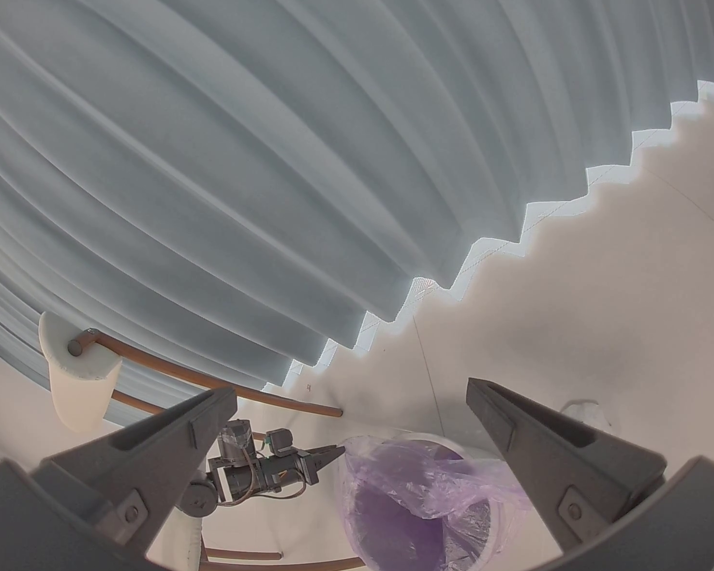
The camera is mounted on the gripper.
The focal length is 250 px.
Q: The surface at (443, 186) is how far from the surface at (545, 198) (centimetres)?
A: 28.4 centimetres.
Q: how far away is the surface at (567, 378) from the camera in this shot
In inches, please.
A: 15.2 inches.
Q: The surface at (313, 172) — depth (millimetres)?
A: 478 millimetres.
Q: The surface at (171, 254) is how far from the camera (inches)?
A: 23.0 inches.
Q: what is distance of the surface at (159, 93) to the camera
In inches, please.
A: 11.8 inches.
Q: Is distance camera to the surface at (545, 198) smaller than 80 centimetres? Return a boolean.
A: True
